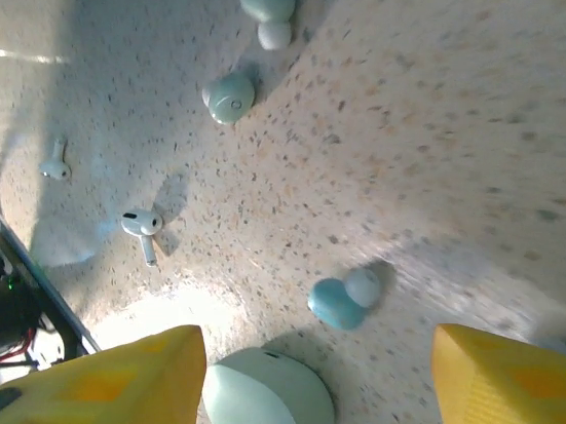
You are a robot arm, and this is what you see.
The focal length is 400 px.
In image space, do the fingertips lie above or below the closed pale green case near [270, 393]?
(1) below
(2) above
2
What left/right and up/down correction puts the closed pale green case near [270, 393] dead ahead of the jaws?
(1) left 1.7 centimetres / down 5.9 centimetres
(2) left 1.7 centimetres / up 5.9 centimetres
1
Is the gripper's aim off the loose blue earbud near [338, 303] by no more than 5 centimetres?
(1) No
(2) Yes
2
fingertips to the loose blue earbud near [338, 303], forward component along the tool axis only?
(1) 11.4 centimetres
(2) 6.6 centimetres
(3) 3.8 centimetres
3
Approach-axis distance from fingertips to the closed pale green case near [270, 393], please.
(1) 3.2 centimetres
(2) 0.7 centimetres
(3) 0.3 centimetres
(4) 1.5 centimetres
1
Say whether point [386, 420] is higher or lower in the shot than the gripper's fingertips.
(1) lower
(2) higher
1
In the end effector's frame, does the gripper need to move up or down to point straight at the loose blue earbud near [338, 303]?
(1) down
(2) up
1
